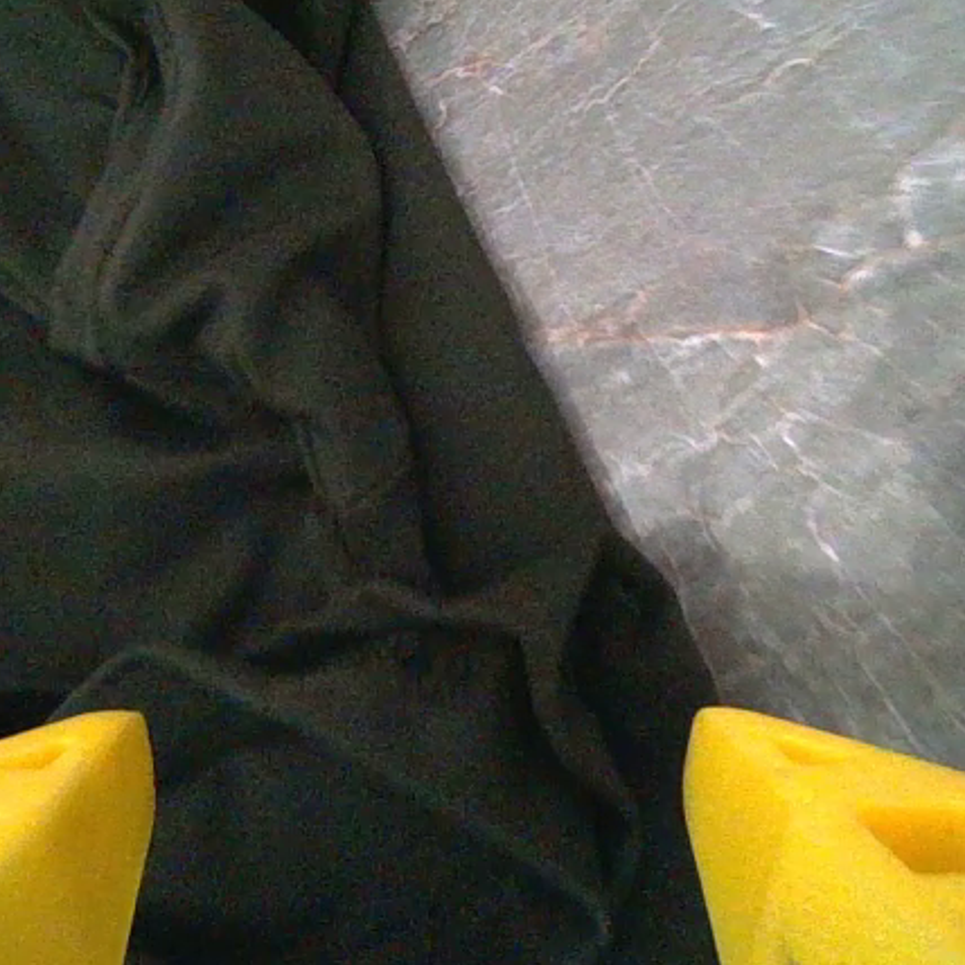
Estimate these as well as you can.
In the wrist camera image, what side-to-side and up-down translation aligns the tool tip with the wrinkled black cloth at (226, 406)?
[1] left 35mm / up 4mm
[2] right 35mm / up 4mm
1
Tell me how much farther the gripper must advance to line up with the wrinkled black cloth at (226, 406).
[1] 157mm
[2] 39mm
[3] 78mm
[4] 316mm
3
